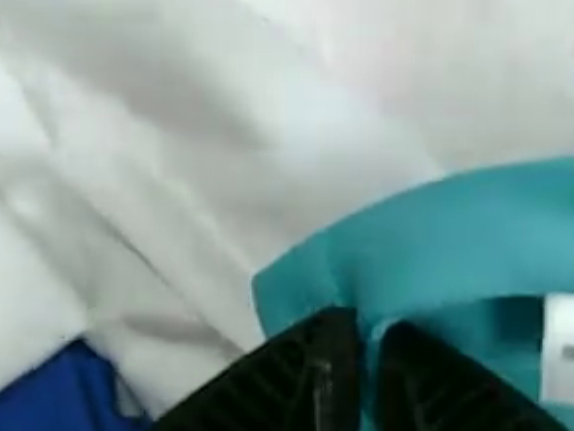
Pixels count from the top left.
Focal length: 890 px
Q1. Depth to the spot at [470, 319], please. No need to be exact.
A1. Approximately 5 in.

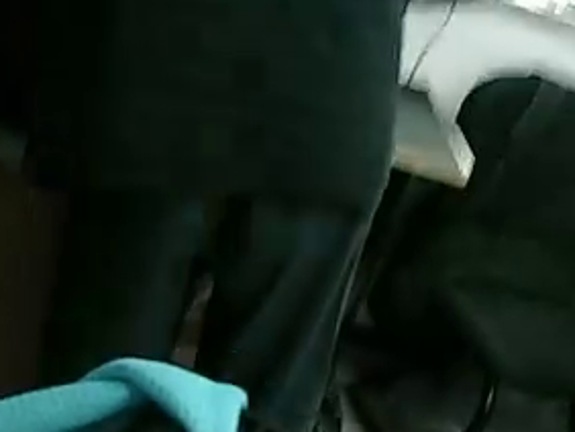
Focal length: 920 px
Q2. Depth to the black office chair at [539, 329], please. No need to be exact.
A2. Approximately 74 in.

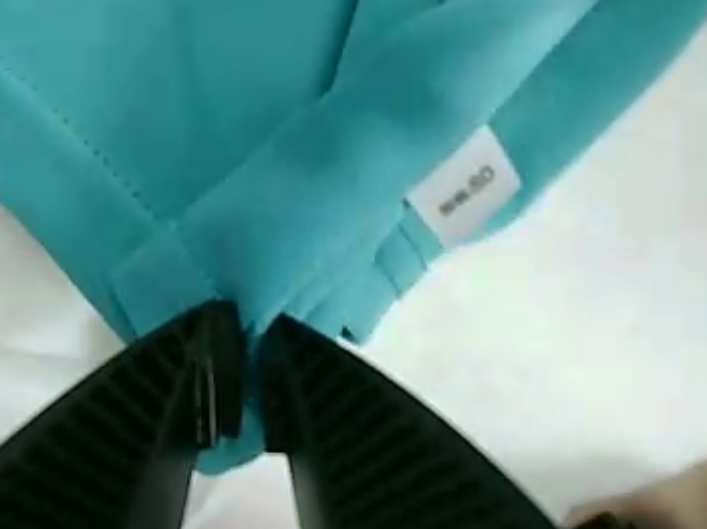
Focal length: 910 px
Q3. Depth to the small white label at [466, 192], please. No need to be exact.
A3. Approximately 7 in.

